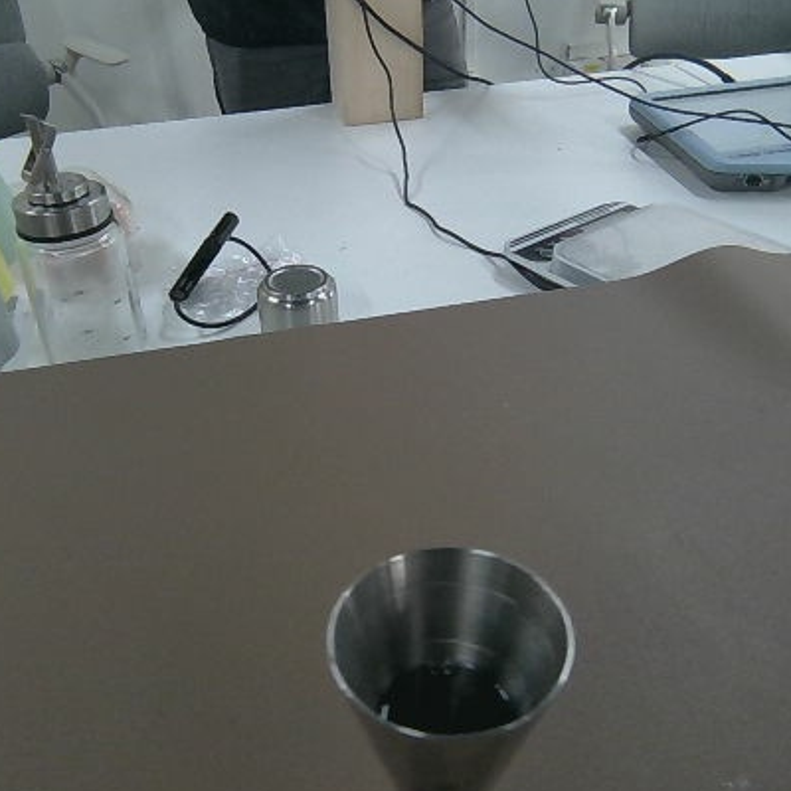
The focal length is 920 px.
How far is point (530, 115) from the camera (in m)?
1.076
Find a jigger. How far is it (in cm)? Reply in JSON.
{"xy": [447, 641], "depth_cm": 20.1}
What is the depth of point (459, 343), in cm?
48.4
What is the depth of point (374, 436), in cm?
42.2
